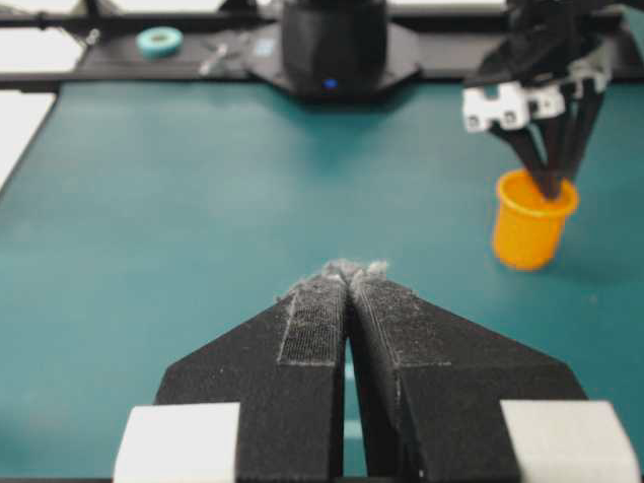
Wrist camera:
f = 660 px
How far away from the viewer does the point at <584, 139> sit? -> 41.3 centimeters
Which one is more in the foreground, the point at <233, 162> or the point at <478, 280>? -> the point at <478, 280>
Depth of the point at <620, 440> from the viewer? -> 7.6 centimeters
